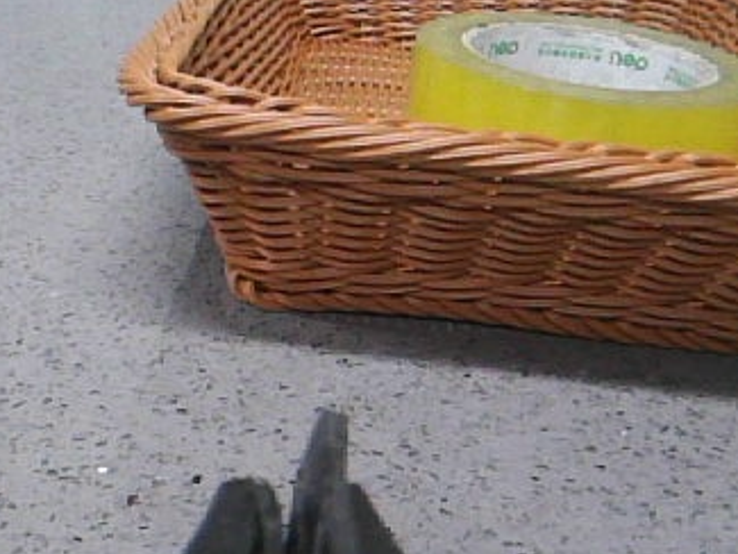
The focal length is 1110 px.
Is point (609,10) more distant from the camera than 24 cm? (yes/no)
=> Yes.
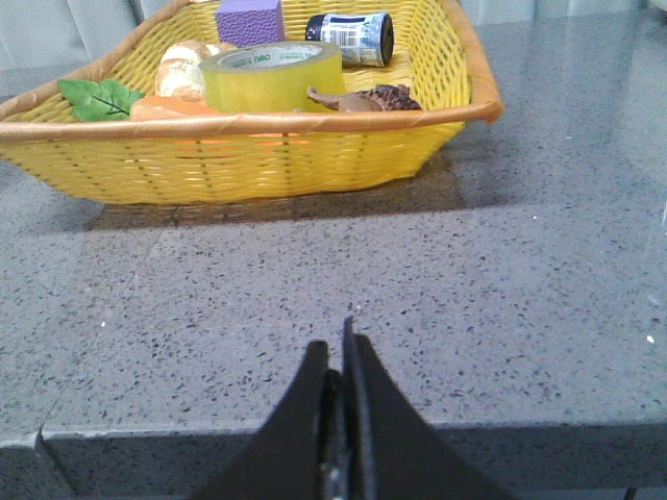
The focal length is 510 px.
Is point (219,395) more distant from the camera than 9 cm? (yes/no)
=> Yes.
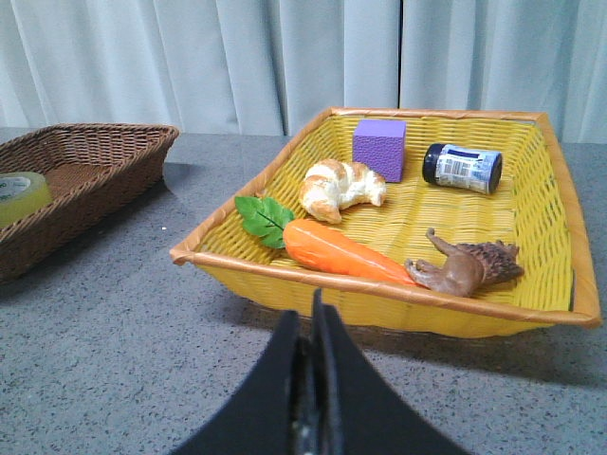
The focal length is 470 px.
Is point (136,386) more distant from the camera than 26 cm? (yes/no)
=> Yes.
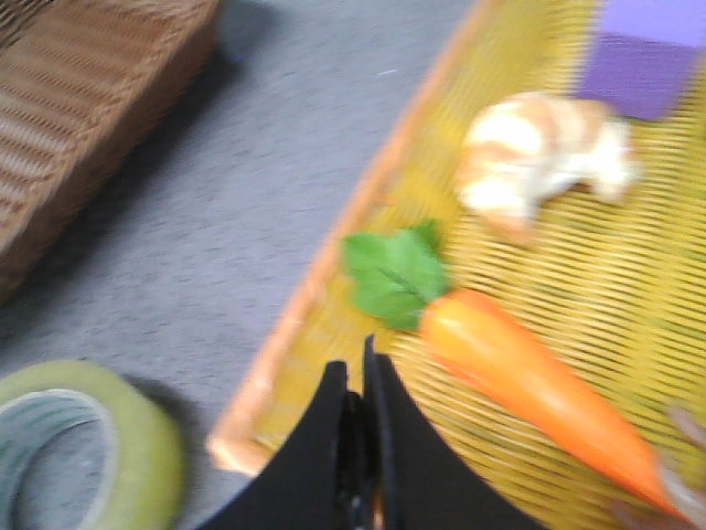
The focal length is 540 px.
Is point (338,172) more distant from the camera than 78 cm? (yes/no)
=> No.
